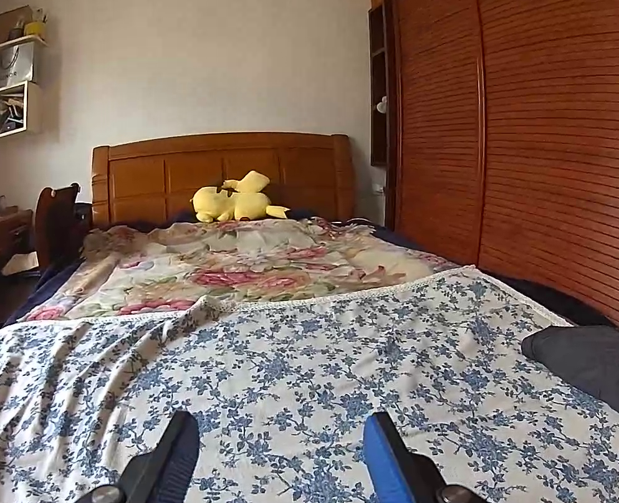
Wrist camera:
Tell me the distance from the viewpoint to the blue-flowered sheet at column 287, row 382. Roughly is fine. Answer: Approx. 60 cm
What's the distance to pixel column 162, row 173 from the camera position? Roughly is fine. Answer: Approx. 193 cm
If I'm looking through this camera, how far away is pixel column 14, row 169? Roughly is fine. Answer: Approx. 173 cm
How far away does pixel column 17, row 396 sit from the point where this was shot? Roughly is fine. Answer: Approx. 49 cm
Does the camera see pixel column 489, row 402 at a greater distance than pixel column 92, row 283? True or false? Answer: False
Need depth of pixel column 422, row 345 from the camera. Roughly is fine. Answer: Approx. 72 cm
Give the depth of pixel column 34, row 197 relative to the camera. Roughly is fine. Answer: Approx. 181 cm
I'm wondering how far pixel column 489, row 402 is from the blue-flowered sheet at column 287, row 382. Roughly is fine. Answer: Approx. 34 cm
